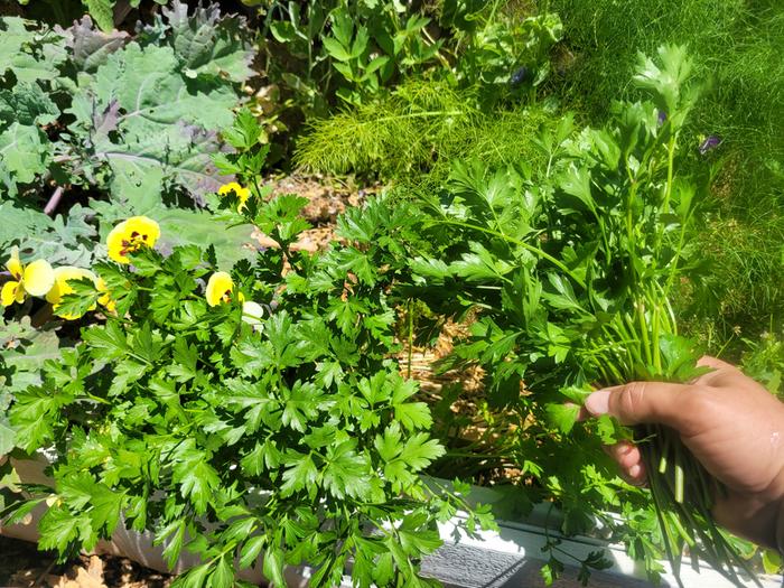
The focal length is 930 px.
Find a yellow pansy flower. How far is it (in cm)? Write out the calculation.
Location: (131, 238)
Edge pixels: (109, 251), (157, 223)
Size in pixels = sqrt((157 - 109)^2 + (251 - 223)^2) = 56 px
Real size ≈ 4.6 cm
Distance = focal length * real size / size in pixels = 930 * 4.6 / 56 = 76.4 cm
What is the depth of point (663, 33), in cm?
99.5
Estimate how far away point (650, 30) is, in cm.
101.2
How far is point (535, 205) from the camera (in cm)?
64.1
